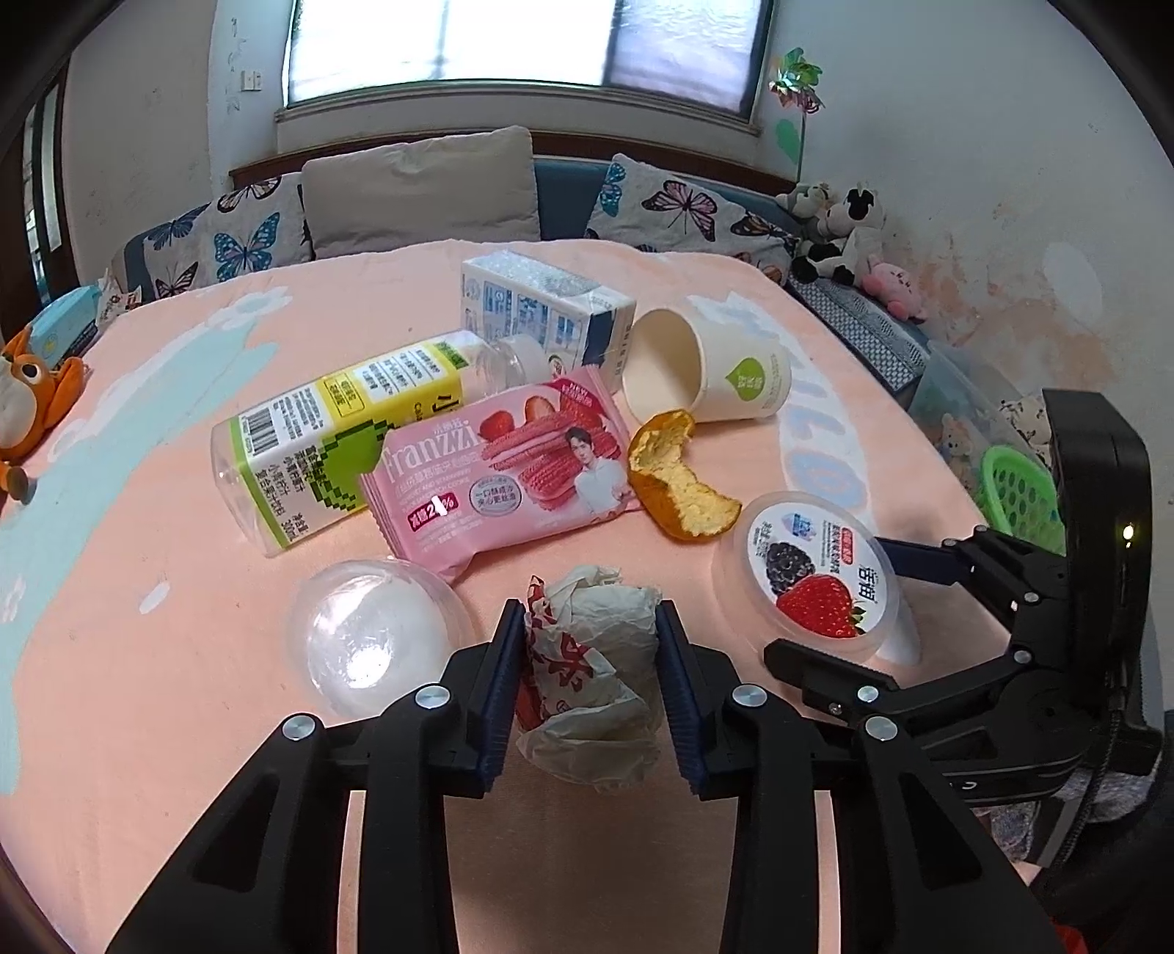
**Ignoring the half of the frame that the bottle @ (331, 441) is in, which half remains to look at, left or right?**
Right

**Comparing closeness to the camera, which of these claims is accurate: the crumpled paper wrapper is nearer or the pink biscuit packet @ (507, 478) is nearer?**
The crumpled paper wrapper is nearer

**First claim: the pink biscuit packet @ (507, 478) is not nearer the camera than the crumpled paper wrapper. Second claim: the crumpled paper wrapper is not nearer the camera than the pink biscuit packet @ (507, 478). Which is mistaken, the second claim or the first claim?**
The second claim

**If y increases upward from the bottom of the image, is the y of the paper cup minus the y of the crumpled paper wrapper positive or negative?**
Positive

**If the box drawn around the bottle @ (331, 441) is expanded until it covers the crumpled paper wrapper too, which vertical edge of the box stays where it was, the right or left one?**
Left

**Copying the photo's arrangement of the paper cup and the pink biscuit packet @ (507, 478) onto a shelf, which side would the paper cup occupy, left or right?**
Right

